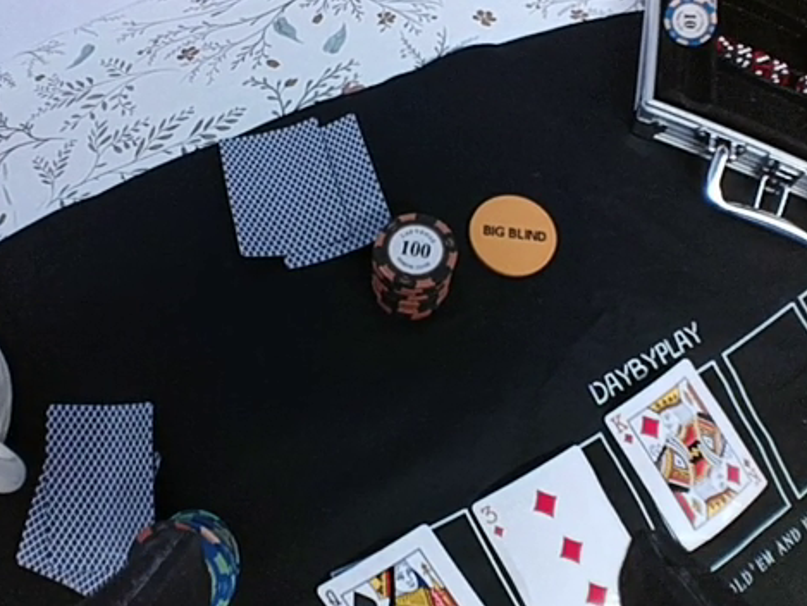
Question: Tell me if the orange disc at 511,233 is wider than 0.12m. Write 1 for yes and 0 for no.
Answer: 0

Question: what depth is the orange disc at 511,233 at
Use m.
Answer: 0.315m

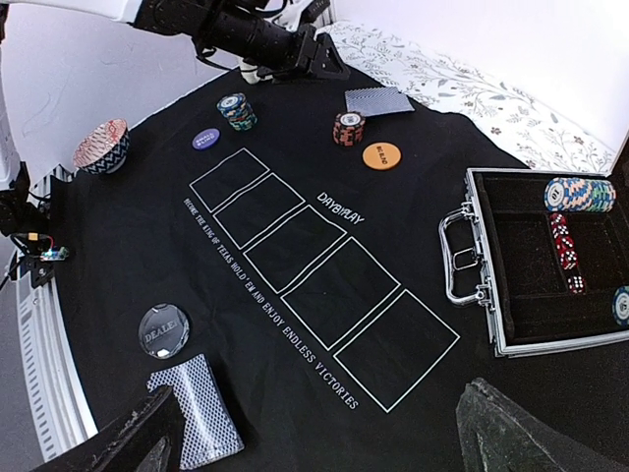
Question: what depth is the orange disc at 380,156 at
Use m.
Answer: 0.410m

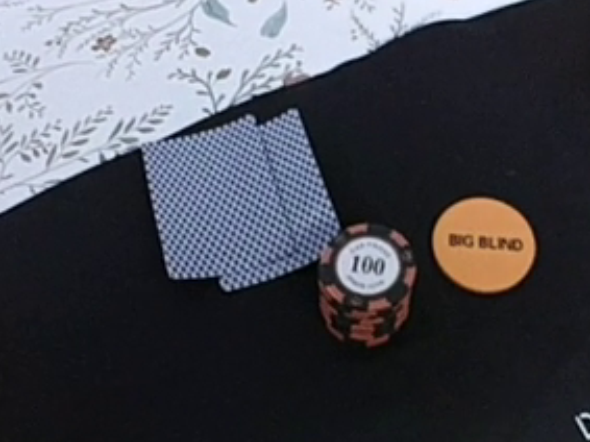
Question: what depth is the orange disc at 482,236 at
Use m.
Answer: 0.330m

